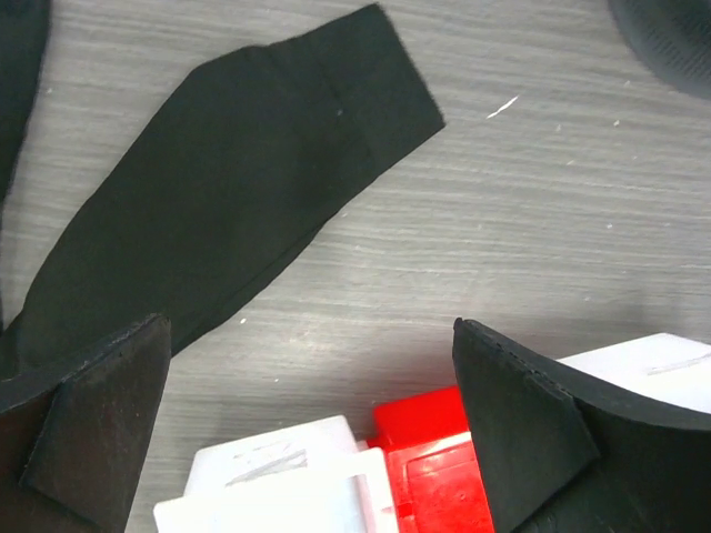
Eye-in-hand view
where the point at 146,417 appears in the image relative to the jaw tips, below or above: below
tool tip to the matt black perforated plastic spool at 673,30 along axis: 0.25 metres
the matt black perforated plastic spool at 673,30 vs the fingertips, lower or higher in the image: higher
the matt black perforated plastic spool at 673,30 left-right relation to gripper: right
